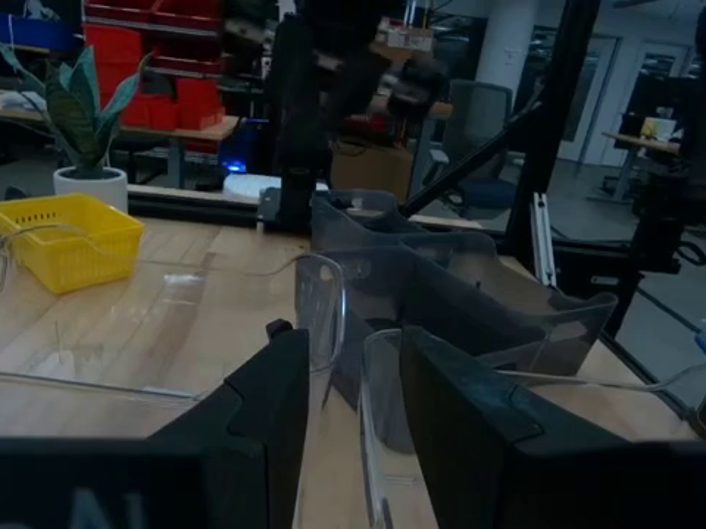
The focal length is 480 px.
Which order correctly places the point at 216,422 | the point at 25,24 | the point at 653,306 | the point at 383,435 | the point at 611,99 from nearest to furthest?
the point at 216,422 → the point at 383,435 → the point at 653,306 → the point at 25,24 → the point at 611,99

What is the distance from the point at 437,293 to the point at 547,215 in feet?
1.239

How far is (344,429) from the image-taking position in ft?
1.170

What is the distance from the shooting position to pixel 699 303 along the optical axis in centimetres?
329.8

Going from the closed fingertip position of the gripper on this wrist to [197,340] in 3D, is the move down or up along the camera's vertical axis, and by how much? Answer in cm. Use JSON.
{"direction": "down", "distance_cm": 5.1}

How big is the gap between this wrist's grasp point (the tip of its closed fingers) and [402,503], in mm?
236

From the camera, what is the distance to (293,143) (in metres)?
0.689

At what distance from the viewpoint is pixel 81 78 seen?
1.917 ft

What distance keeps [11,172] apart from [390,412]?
4218 mm

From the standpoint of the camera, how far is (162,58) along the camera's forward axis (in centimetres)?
370.0

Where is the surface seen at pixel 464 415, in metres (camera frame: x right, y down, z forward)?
(0.017, 0.023, 0.074)

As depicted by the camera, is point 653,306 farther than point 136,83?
Yes

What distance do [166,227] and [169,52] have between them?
3.627 m

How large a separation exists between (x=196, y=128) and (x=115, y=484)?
2306mm

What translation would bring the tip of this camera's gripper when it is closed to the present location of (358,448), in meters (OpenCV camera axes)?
(0.001, 0.112, 0.231)

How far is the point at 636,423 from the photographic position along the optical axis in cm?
42.1

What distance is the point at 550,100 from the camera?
28.20 inches

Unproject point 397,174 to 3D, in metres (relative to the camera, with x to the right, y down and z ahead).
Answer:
(0.249, -0.514, 2.743)

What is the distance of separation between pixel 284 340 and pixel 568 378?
1.434 ft

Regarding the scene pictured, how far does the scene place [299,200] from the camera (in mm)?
742

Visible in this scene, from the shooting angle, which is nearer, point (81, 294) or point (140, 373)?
point (140, 373)

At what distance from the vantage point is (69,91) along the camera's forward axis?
57.5 cm

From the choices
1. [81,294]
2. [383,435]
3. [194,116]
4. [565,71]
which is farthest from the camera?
[194,116]

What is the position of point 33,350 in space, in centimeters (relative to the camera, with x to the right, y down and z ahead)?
(-27.2, 7.3, 38.3)

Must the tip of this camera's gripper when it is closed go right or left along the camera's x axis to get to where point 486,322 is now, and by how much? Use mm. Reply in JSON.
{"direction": "right", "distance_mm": 113}

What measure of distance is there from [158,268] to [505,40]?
434.4cm
